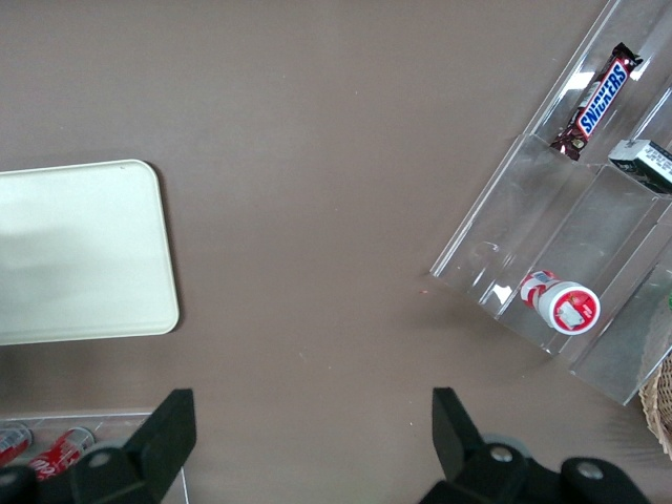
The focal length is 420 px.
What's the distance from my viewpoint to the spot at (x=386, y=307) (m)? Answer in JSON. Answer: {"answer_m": 0.612}
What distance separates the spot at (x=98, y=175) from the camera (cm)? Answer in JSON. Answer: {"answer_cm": 60.1}
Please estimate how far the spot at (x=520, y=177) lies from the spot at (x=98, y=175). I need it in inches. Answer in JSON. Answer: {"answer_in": 23.2}
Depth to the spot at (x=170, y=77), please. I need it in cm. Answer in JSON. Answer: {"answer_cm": 57.4}
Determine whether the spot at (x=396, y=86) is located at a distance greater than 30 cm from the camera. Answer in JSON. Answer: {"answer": true}
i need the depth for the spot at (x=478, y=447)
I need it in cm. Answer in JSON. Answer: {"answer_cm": 10.4}
